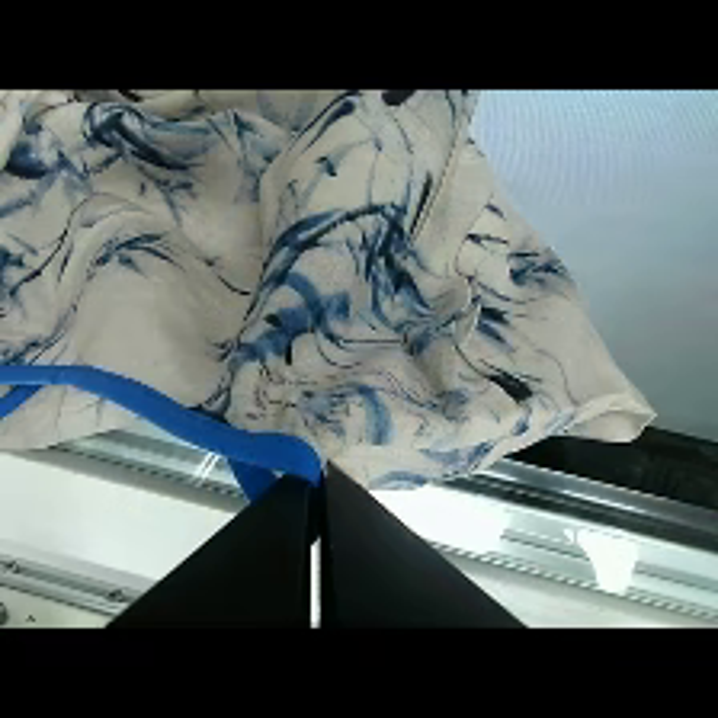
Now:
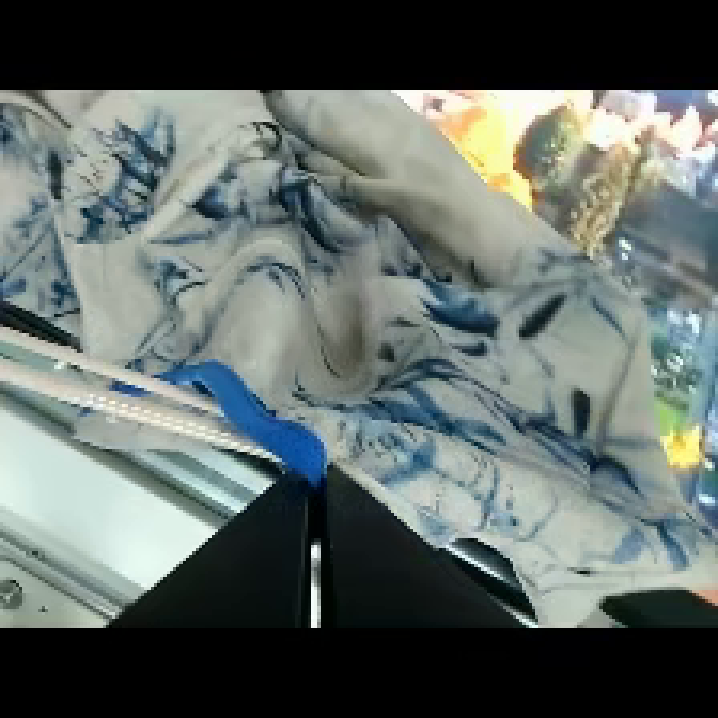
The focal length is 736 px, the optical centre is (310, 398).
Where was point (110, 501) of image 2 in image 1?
[66, 497]
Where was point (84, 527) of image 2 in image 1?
[51, 529]
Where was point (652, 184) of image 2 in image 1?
out of view
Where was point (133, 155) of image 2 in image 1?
out of view
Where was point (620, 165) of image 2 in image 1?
out of view
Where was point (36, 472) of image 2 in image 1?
out of view
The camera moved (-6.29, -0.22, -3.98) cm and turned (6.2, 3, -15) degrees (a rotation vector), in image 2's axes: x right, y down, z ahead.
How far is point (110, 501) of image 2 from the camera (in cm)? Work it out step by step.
Same point in image 1: (66, 497)
Lens distortion: small
Corrected for the turn = (66, 497) rotated by (-6.2, -3, 15) degrees = (-10, 507)
Shift in x = -10 − 110 = -120 px
Pixels from centre = -10 − 310 = -320 px
Depth = (focal length × move right − pixels from centre × move ahead) / shift = (736 × (-6.29) − (-320) × (-3.98)) / (-120) = (-4629.44 − 1273.6) / (-120) = -5903.04 / (-120) = 49.2 cm
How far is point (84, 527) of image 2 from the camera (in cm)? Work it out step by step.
Same point in image 1: (51, 529)
Lens distortion: small
Corrected for the turn = (51, 529) rotated by (-6.2, -3, 15) degrees = (-36, 535)
Shift in x = -36 − 84 = -120 px
Pixels from centre = -36 − 310 = -346 px
Depth = (focal length × move right − pixels from centre × move ahead) / shift = (736 × (-6.29) − (-346) × (-3.98)) / (-120) = (-4629.44 − 1377.08) / (-120) = -6006.52 / (-120) = 50.1 cm
